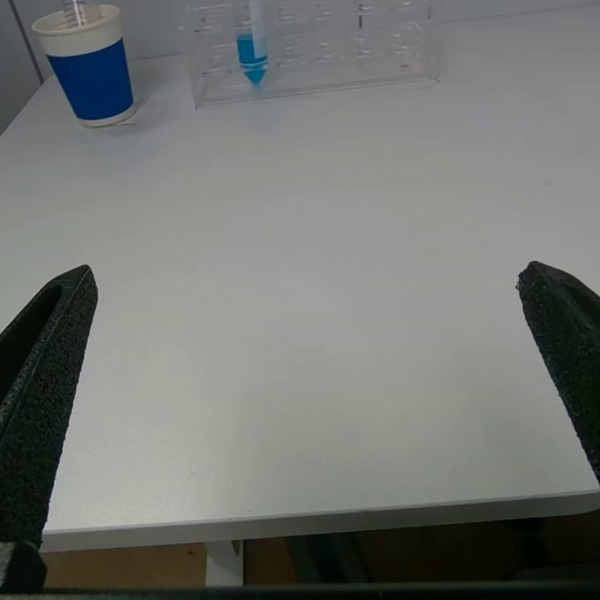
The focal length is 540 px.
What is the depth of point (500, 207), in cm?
34.5
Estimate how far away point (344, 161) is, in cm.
41.3
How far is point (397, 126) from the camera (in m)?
0.445
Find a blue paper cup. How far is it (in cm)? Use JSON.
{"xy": [82, 47], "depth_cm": 45.7}
